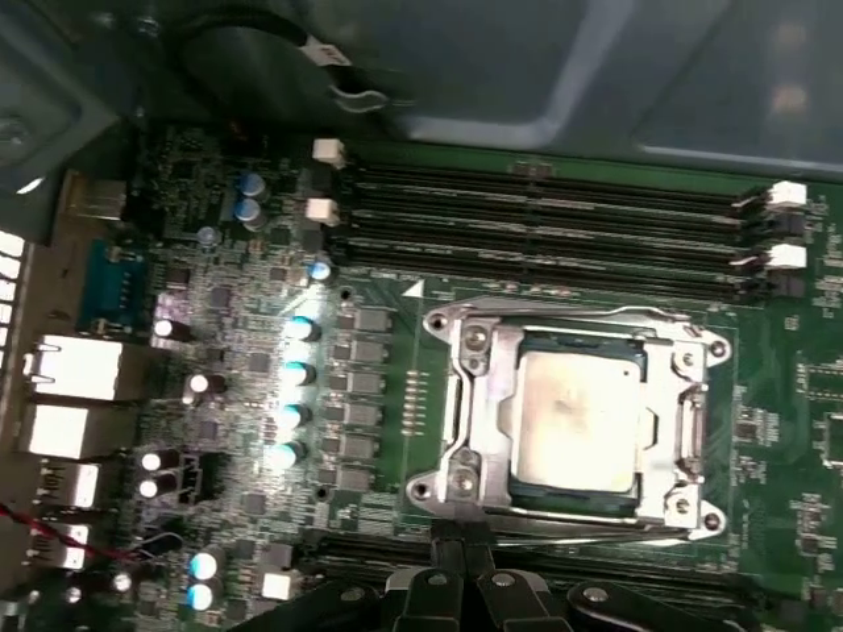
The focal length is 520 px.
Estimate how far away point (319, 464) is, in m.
0.172
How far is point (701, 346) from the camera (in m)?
0.170
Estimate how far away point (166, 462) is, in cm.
16.3
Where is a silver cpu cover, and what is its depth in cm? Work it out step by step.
Pixel: (596, 415)
Opposite edges: (446, 414), (703, 429)
Span in pixels = sqrt((703 - 446)^2 + (429 - 414)^2) = 257 px
True span ≈ 8.3 cm
Distance from the camera = focal length * true span / span in pixels = 520 * 8.3 / 257 = 16.8 cm
